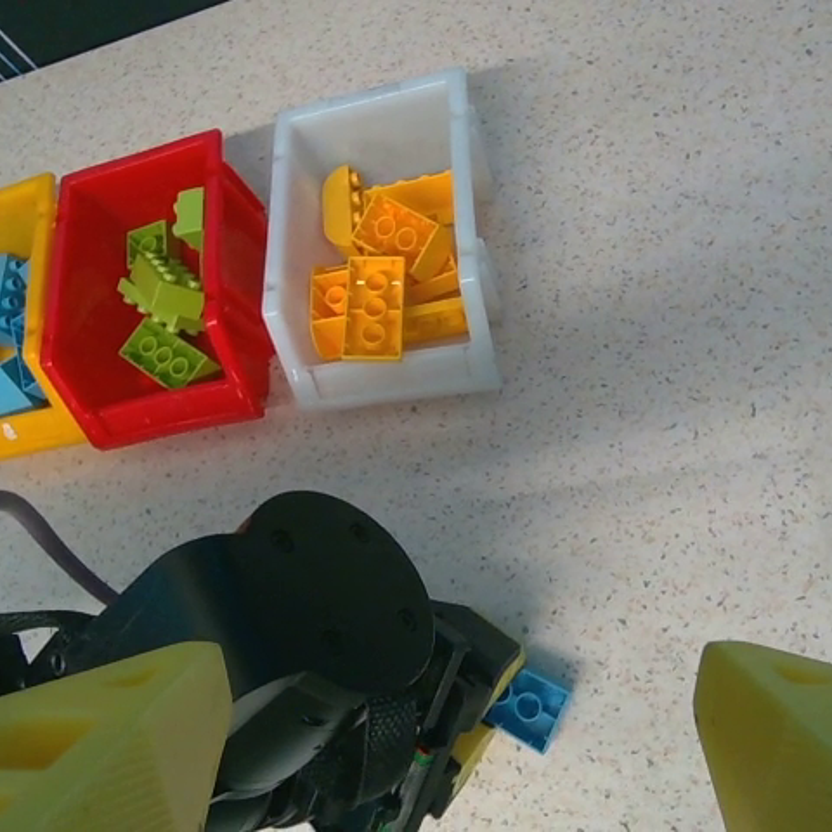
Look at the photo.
How far past the fingertips, in the pointing direction, is the white bin at pixel [415, 129]? In mm, please. Answer: Approximately 389 mm
Is the gripper currently to the right of the white bin at pixel [415, 129], so that it must move left? Answer: Yes
Is the fingertip distance to the red bin at pixel [122, 408] shorter than 200 mm? Answer: No
Is the fingertip distance to the blue lego at pixel [529, 709] shorter than 600 mm? Answer: Yes
